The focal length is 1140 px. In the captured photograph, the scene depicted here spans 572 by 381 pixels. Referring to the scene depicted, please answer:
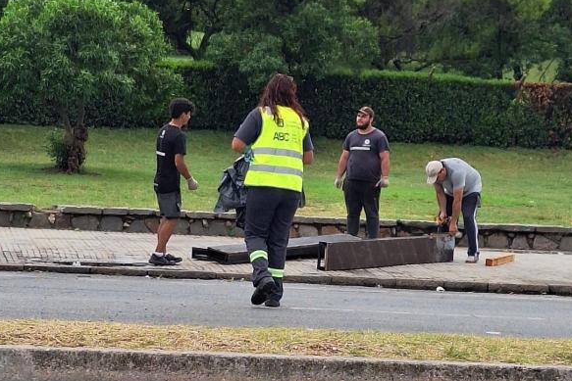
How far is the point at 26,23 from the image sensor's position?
25.2 m

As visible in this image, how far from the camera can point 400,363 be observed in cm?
639

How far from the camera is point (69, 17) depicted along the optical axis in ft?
83.6

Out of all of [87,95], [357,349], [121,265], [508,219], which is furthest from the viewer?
[87,95]

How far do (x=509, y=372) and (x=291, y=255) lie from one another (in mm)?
7619

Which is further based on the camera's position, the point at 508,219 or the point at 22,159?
the point at 22,159

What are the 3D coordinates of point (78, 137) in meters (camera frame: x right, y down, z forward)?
(-4.75, -1.22, 26.15)

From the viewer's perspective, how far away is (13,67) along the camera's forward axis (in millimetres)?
24733

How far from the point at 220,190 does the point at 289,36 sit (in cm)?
2606

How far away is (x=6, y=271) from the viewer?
12.1m

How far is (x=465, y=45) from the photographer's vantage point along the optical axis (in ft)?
145

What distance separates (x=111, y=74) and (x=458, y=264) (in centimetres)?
1310

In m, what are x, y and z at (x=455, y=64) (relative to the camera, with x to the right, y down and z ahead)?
(6.69, -4.99, 44.98)

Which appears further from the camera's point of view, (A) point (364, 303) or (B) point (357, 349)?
(A) point (364, 303)

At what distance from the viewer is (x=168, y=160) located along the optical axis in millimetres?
12275

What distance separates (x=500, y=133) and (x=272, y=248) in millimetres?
32418

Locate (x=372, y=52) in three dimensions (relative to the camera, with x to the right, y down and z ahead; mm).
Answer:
(3005, -4816, 39681)

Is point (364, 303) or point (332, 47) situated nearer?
point (364, 303)

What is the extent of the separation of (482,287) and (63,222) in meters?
6.90

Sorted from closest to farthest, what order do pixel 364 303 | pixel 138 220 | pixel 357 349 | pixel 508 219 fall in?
pixel 357 349 → pixel 364 303 → pixel 138 220 → pixel 508 219

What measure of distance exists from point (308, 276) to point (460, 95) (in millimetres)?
29161

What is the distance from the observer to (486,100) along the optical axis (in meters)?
40.7

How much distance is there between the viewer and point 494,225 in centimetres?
1755
